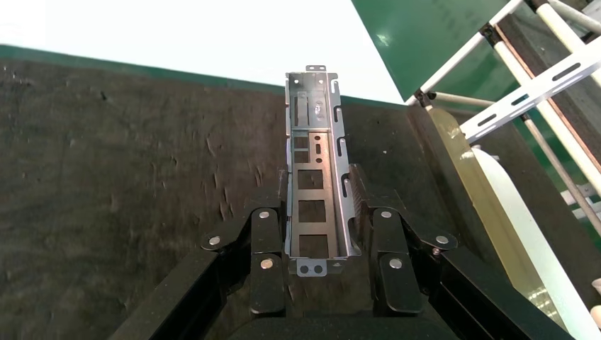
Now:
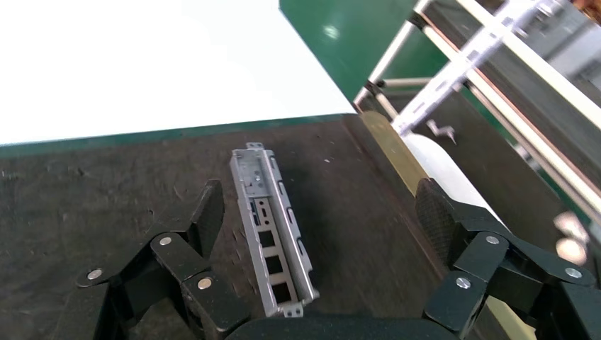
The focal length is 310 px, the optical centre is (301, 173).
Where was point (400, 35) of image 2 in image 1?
[467, 45]
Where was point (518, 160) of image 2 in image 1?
[563, 204]
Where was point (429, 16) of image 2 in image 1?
[503, 30]
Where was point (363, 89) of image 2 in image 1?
[413, 97]
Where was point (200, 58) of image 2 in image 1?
[261, 13]
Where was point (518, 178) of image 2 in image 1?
[559, 225]
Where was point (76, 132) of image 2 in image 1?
[110, 55]
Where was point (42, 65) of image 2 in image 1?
out of view
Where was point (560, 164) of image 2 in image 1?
out of view
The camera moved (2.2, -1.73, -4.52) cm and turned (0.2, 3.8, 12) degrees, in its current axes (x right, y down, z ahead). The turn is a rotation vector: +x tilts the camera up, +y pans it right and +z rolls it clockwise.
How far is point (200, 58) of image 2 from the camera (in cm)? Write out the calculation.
Same point in image 1: (261, 13)
Lens distortion: small
Corrected for the turn = (261, 13) rotated by (-0.2, -3.8, -12) degrees = (207, 26)
Disparity in y = 26 - 58 = -32 px
Pixels from centre = 26 - 173 = -147 px
Depth = (focal length · move down - pixels from centre · move ahead) / disparity = (310 · (-1.73) - (-147) · (-4.52)) / (-32) = (-536.3 - 664.44) / (-32) = -1200.74 / (-32) = 37.5 cm
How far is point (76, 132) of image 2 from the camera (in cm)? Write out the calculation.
Same point in image 1: (110, 55)
Lens distortion: small
Corrected for the turn = (110, 55) rotated by (-0.2, -3.8, -12) degrees = (59, 97)
Disparity in y = 97 - 132 = -35 px
Pixels from centre = 97 - 173 = -76 px
Depth = (focal length · move down - pixels from centre · move ahead) / disparity = (310 · (-1.73) - (-76) · (-4.52)) / (-35) = (-536.3 - 343.52) / (-35) = -879.82 / (-35) = 25.1 cm
